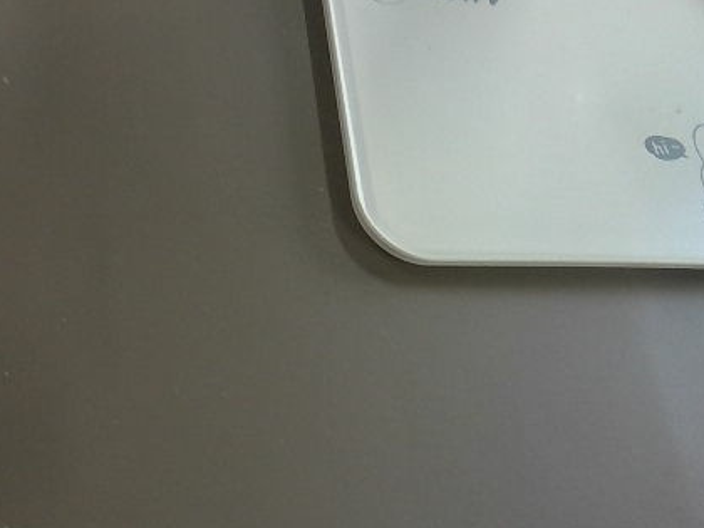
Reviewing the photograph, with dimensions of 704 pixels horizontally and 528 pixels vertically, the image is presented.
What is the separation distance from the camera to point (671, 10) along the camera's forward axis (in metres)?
0.518

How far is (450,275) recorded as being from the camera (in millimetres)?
378

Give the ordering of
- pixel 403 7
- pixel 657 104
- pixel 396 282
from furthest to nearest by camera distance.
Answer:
pixel 657 104 > pixel 403 7 > pixel 396 282

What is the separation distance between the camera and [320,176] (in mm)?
376

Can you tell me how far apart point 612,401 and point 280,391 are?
0.540 ft

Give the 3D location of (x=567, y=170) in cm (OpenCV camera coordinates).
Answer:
(11.6, -5.1, 43.0)

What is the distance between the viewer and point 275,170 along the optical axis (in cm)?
36.9

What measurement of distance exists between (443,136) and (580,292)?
0.106 m

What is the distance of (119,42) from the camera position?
1.208 ft

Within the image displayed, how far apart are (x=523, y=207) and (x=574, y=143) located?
0.060m

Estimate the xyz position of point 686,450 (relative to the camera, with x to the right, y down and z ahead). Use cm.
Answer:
(16.1, 9.0, 38.3)

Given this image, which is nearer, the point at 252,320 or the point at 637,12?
the point at 252,320

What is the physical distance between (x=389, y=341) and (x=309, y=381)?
44 mm

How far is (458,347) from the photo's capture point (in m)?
0.363

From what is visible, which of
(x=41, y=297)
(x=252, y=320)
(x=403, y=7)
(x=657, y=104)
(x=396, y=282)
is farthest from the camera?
(x=657, y=104)

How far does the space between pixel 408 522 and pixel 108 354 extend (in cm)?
14.1

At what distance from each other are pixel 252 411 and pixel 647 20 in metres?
0.364

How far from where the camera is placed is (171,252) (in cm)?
33.4

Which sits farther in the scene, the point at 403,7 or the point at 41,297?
the point at 403,7

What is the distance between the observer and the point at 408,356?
353mm

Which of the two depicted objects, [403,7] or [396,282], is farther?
[403,7]

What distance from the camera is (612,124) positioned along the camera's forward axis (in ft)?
1.497

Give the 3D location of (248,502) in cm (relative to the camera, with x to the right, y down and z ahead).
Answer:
(-4.1, 9.4, 30.3)
